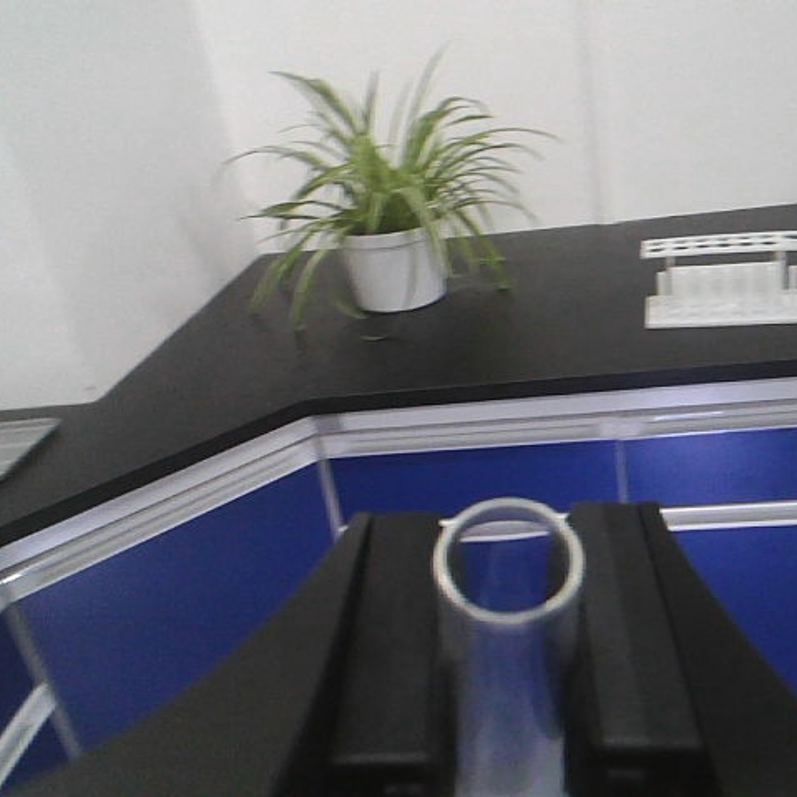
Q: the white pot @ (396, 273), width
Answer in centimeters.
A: Best guess: 14.4 centimeters.
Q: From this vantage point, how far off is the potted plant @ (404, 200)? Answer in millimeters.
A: I'd estimate 1217 millimeters.
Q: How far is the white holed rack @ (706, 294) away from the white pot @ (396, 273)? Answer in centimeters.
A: Just about 45.9 centimeters.
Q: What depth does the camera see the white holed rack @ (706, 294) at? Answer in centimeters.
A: Roughly 111.9 centimeters.
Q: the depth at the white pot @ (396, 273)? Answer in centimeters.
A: That's 124.5 centimeters.
